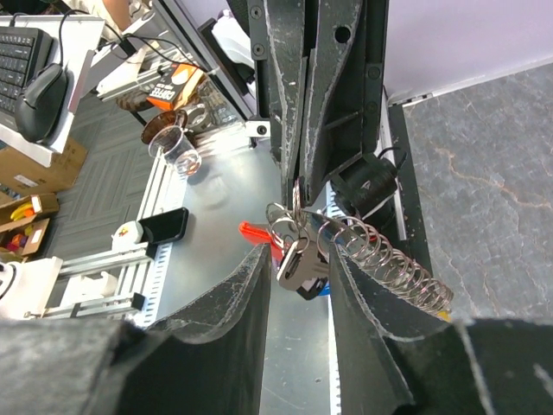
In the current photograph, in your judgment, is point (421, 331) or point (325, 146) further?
point (325, 146)

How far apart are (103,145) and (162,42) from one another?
2.398 m

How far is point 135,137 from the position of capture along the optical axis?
2.711 meters

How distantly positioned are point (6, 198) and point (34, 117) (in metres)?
2.836

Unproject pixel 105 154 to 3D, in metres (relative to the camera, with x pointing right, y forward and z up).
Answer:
(-1.222, 2.771, 0.383)

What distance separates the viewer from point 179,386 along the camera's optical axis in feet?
0.164

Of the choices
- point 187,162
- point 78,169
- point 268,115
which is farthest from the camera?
point 78,169

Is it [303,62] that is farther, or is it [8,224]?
[8,224]

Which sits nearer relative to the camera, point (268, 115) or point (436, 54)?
point (268, 115)

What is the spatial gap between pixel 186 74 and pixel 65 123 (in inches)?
23.68

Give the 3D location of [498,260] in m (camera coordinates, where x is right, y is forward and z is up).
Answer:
(0.303, 0.485, -0.073)

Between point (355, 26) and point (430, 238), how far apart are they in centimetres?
44.8

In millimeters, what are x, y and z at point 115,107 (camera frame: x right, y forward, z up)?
(-1303, 3120, 812)

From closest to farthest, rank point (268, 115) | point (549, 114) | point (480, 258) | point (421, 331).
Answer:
point (421, 331), point (268, 115), point (480, 258), point (549, 114)

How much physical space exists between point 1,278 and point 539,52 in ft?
3.675

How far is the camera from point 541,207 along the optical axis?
49.4 centimetres

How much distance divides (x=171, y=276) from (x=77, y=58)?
41.2cm

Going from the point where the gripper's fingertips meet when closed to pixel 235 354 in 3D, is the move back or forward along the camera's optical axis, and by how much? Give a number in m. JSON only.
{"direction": "back", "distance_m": 0.079}

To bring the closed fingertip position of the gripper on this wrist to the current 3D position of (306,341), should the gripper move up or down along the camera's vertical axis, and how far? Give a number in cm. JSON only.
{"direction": "down", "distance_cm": 18.1}

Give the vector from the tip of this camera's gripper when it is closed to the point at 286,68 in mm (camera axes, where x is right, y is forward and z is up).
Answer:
(-5, 16, 79)

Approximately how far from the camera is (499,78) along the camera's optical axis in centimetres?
63.9

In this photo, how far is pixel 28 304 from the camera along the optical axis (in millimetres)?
804

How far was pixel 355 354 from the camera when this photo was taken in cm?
7.4

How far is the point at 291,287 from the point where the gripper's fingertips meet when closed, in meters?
0.024

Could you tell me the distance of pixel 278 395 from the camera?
0.524 meters

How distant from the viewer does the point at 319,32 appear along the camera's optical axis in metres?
0.166

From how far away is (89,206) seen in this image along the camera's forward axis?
2491 millimetres
